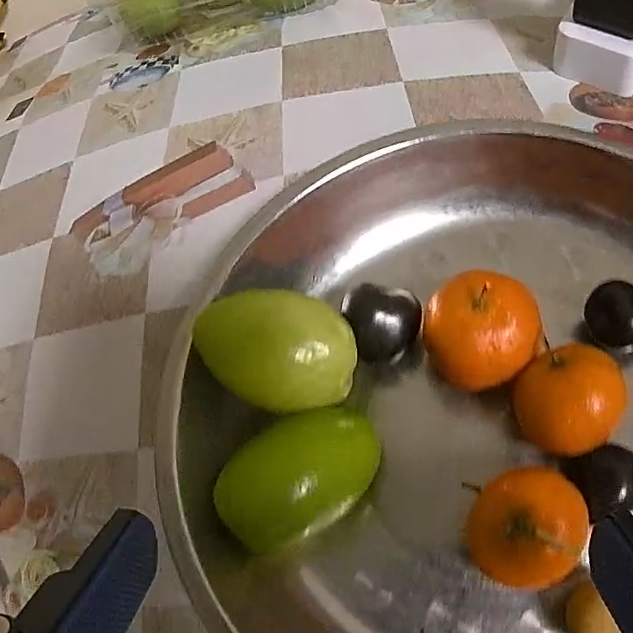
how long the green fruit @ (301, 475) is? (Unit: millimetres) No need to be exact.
54 millimetres

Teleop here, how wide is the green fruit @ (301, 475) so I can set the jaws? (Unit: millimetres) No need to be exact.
35 millimetres

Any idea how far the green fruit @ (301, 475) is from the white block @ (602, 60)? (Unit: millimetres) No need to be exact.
249 millimetres

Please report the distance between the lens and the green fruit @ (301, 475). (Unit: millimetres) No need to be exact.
153 millimetres

